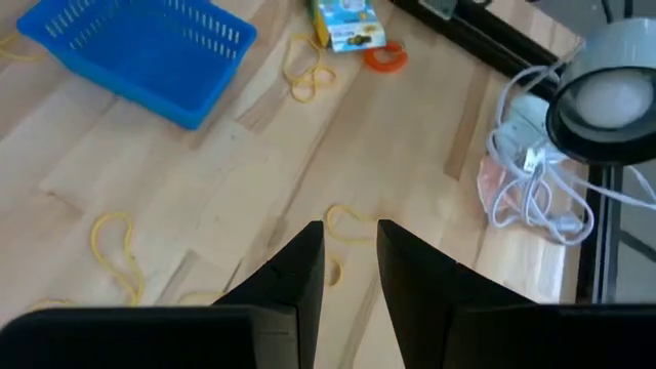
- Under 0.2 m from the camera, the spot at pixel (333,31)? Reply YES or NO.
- NO
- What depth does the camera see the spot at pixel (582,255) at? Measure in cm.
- Approx. 41.2 cm
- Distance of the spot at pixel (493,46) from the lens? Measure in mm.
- Approx. 474 mm
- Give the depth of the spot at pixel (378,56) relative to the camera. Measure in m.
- Approx. 0.423 m
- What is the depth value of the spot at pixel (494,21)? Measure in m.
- Approx. 0.484 m
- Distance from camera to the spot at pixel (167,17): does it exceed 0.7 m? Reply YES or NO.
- NO
